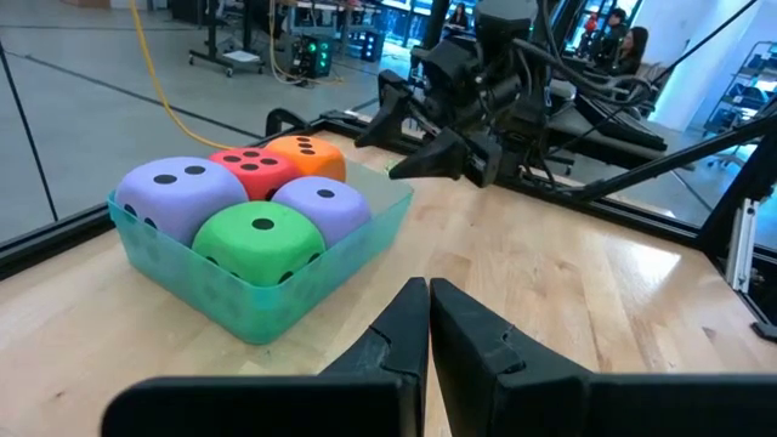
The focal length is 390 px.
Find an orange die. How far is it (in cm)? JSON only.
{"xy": [317, 157], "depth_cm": 44.0}
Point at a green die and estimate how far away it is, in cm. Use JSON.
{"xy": [257, 238], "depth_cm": 29.2}
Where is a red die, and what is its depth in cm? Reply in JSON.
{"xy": [262, 169], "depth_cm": 38.5}
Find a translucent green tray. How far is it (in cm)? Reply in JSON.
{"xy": [257, 311], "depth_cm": 28.7}
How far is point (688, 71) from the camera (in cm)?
451.7
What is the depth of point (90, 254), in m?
0.353
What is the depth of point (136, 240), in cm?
31.3
